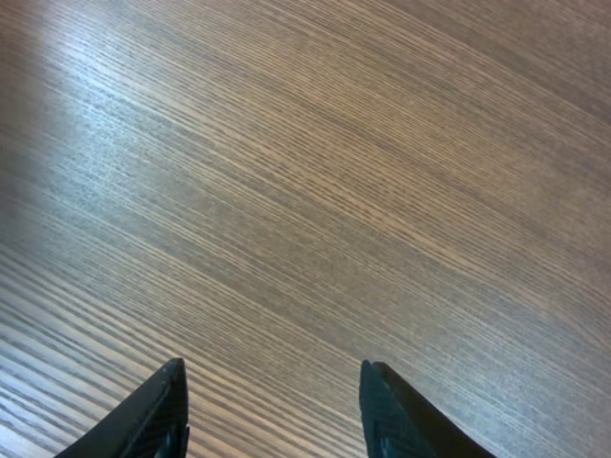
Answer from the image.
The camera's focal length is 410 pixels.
When point 387,435 and point 564,247 are compared by distance to the camera, the closer is point 387,435.
When point 125,113 and point 401,396 are compared by distance to the camera, the closer is point 401,396.
Point 125,113 and point 564,247 sit about 32 centimeters from each other.
